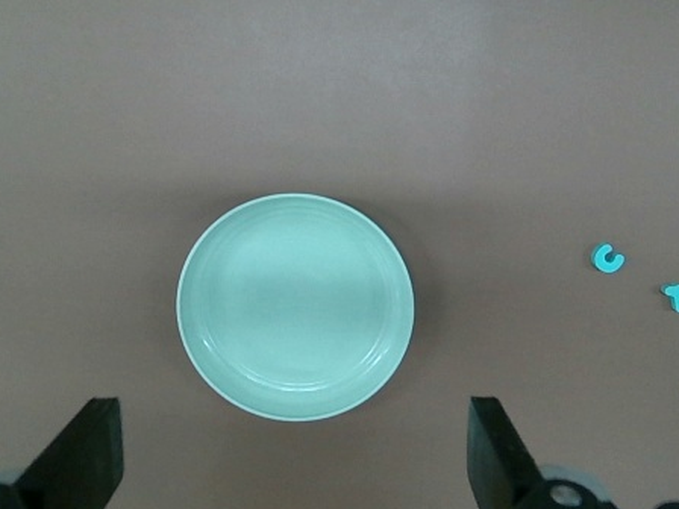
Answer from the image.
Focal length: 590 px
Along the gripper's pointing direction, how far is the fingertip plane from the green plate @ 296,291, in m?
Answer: 0.342m.
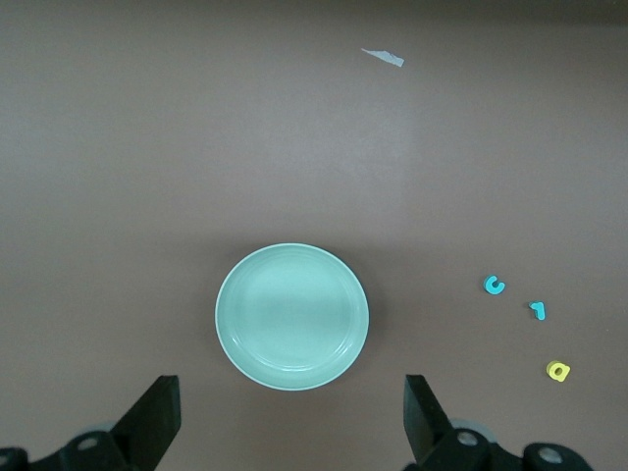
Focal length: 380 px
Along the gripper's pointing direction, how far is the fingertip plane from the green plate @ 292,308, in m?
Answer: 0.342m.
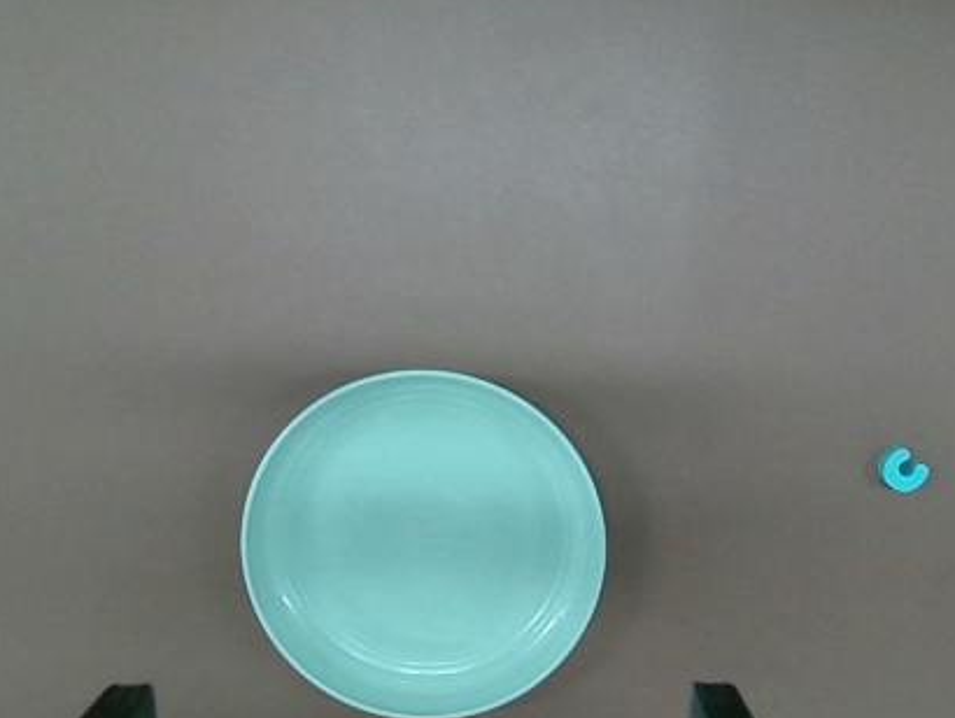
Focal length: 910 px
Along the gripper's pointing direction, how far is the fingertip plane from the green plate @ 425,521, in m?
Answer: 0.342m.
